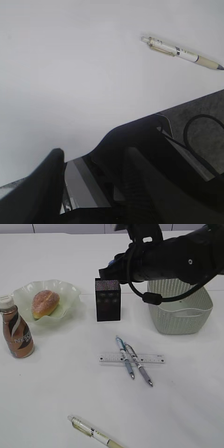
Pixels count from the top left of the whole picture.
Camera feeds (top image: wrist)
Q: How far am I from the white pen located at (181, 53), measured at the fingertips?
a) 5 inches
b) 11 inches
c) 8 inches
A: b)
